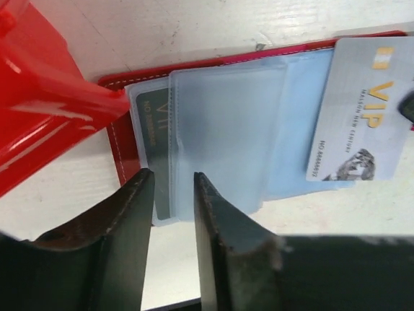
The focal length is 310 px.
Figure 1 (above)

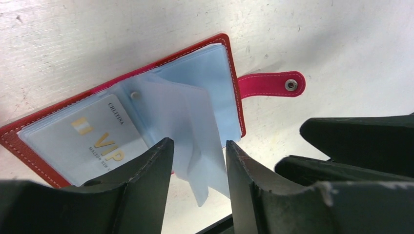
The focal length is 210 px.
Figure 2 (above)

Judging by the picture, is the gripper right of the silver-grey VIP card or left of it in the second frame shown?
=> right
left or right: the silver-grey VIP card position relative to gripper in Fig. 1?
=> right
